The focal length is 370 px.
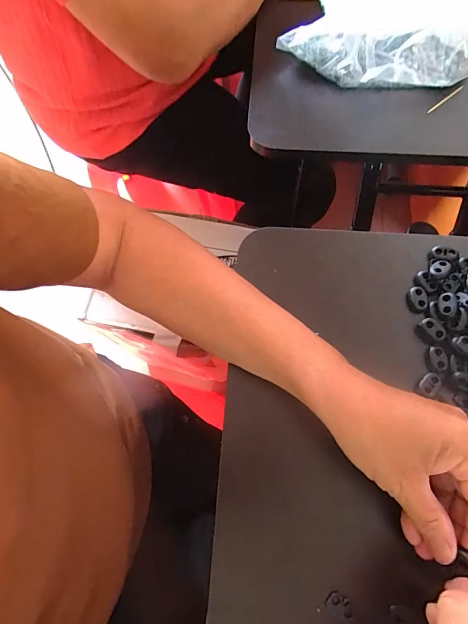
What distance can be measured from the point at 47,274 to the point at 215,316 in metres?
0.11

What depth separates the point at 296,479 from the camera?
295 mm

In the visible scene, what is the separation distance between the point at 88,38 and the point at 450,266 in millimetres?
502

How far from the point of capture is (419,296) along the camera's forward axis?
12.02 inches

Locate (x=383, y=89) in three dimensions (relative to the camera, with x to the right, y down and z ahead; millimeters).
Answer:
(166, -246, 387)

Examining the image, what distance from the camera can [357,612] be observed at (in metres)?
0.25

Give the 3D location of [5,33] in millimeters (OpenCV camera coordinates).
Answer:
(-313, -384, 505)

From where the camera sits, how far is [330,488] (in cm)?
29.2

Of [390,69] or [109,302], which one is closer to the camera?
[390,69]

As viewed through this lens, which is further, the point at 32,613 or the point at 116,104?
the point at 116,104

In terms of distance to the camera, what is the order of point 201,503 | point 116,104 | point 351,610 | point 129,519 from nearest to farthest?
point 351,610
point 129,519
point 201,503
point 116,104

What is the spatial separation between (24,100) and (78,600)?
66.6 centimetres

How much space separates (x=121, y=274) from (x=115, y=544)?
0.810ft

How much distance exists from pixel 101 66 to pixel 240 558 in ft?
1.98

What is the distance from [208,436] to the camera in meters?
0.48

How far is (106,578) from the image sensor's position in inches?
13.32

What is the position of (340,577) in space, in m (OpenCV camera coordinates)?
(0.075, 0.184, 0.259)

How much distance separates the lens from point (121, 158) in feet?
2.17

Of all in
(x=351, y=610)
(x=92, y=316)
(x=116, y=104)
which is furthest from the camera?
(x=92, y=316)

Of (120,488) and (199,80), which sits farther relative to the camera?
(199,80)

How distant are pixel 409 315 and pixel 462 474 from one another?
139 mm

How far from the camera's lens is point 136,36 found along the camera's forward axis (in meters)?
0.39

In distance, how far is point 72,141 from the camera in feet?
2.08
